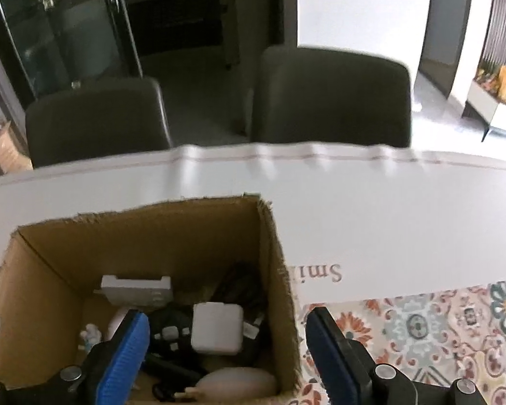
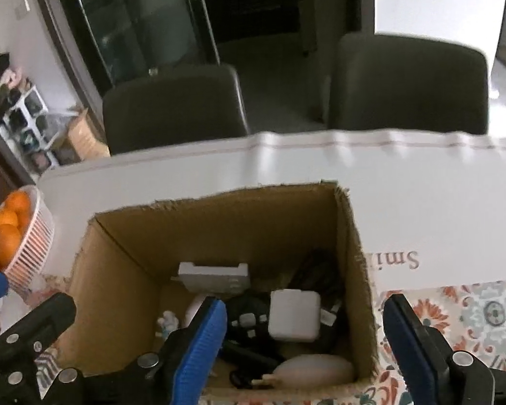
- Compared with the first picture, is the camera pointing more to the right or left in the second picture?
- Left
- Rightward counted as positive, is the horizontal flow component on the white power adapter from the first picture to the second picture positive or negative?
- Positive
